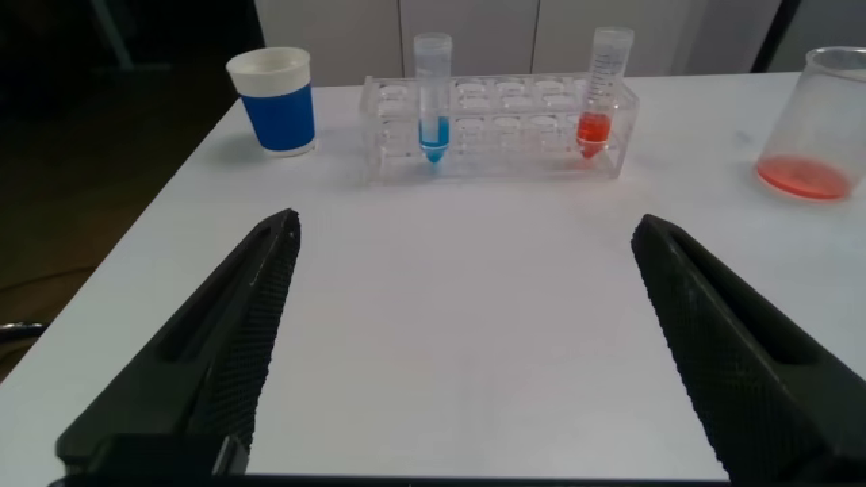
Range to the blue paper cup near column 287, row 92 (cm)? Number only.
41

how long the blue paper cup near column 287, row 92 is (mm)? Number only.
109

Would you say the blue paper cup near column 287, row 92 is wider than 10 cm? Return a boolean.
False

